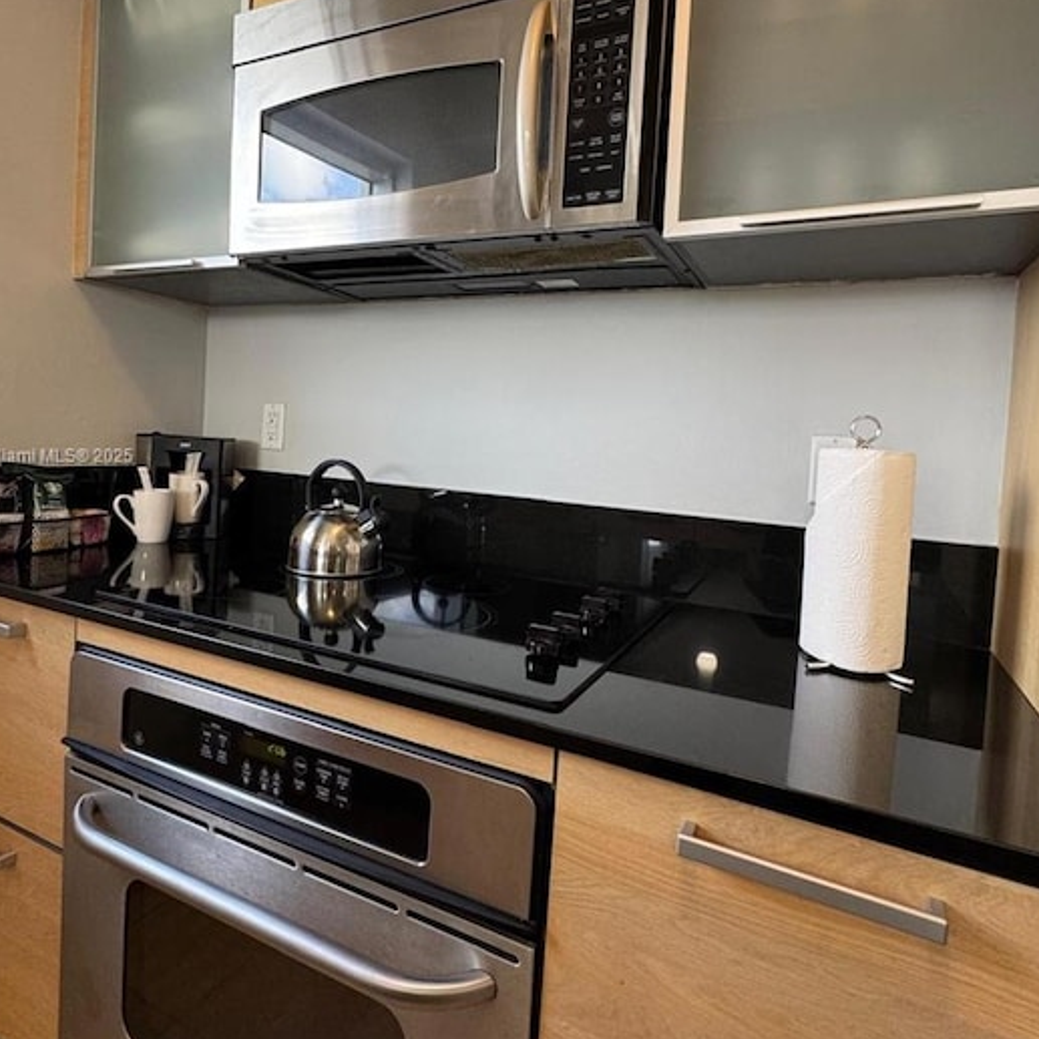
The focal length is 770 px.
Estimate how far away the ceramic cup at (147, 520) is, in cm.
164.7
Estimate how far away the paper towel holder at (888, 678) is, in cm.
96.3
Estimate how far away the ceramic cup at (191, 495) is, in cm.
171.4
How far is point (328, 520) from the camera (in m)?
1.39
